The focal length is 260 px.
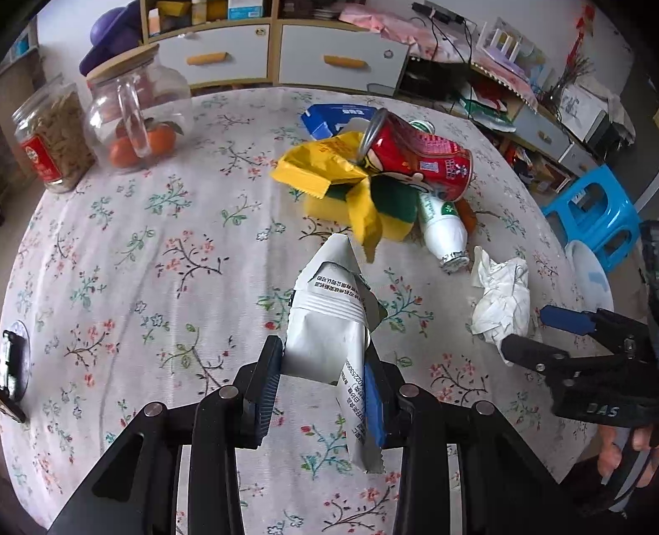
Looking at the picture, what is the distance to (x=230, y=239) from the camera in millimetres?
181

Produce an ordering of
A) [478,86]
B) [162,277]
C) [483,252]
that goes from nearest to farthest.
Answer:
1. [162,277]
2. [483,252]
3. [478,86]

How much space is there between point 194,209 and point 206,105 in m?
0.209

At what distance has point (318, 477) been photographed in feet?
0.364

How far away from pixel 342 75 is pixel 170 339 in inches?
31.32

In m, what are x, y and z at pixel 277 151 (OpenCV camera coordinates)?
(-0.052, -0.118, 0.239)

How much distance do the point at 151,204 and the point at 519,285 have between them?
309 millimetres

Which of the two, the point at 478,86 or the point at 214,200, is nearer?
the point at 214,200

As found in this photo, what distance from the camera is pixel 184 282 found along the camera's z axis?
0.157 meters

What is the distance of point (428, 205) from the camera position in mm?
204

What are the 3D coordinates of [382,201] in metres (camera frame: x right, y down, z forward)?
(0.040, -0.050, 0.186)

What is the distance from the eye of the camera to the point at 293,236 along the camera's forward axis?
0.189 m

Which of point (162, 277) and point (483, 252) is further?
point (483, 252)

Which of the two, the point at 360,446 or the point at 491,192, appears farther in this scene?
the point at 491,192

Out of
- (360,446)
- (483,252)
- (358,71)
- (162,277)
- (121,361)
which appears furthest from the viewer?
(358,71)

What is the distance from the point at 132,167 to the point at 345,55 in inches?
26.21

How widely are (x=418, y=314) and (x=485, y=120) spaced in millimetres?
984

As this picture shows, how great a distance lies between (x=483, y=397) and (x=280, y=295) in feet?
0.557

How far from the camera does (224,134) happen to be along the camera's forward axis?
24.6 centimetres

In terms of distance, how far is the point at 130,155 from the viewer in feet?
0.601

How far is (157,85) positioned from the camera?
0.166 meters

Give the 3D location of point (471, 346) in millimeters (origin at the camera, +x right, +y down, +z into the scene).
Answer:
(111, 60, 172)

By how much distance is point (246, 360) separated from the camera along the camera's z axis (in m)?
0.140
